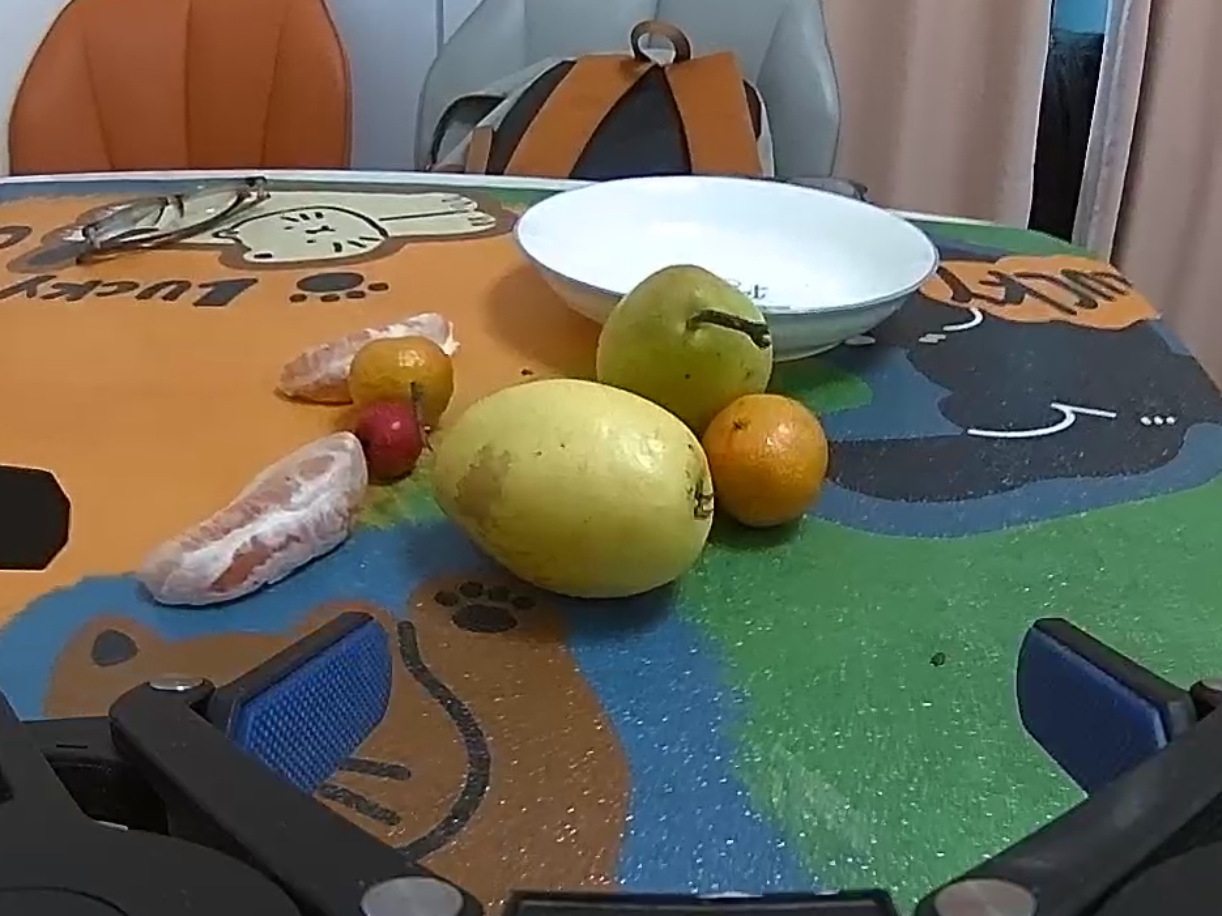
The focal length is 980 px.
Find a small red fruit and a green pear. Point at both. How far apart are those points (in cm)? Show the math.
Small red fruit: pixel (390, 438), depth ~ 32.2 cm
Green pear: pixel (684, 346), depth ~ 30.8 cm
Offset across the image ~ 10.5 cm
Depth offset = 32.2 - 30.8 = 1.4 cm
Distance = sqrt(offset across the image**2 + depth offset**2) = sqrt(10.5**2 + 1.4**2) = 10.6 cm
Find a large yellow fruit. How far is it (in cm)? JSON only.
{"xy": [573, 488], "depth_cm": 24.8}
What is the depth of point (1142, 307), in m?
0.530
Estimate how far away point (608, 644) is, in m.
0.262
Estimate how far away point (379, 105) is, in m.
1.251
